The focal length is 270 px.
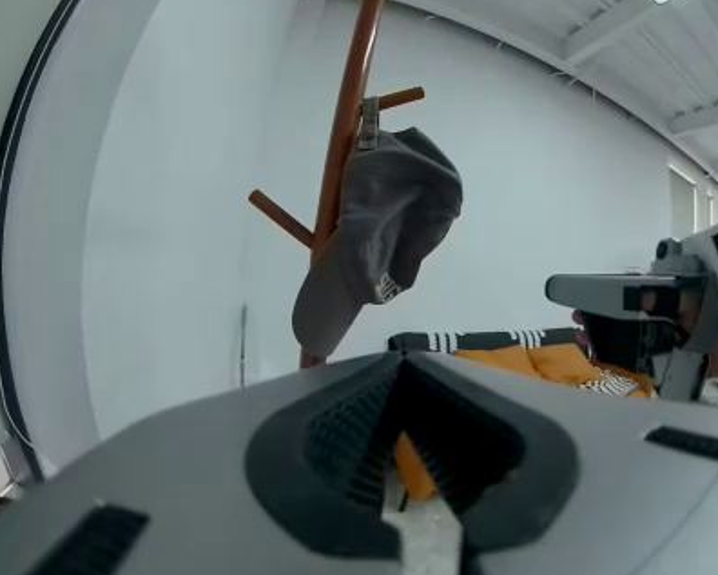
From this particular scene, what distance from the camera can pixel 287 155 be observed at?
4.007ft

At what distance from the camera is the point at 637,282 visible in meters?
0.15

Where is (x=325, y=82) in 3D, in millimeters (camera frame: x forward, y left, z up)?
(1170, 208, 1047)

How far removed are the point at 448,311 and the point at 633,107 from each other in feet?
7.92

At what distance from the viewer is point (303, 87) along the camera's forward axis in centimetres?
116.0

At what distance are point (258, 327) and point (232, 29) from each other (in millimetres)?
1208

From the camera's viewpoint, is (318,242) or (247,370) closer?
(318,242)

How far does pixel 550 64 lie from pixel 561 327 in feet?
6.31

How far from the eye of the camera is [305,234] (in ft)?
0.98

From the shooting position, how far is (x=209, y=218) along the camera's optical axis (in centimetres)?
82.5

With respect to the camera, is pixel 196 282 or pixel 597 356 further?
pixel 196 282

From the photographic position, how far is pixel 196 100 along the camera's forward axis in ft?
1.78

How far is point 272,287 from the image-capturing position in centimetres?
131.9

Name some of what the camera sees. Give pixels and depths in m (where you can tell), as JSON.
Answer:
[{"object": "pole", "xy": [352, 102], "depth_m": 0.268}, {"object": "cap", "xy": [383, 229]}]

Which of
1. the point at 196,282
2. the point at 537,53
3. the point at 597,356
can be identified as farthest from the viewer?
the point at 537,53

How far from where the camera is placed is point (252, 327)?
1.32 meters

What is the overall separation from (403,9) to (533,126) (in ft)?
3.81

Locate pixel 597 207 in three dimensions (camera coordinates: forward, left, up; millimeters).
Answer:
(1525, -1775, 516)
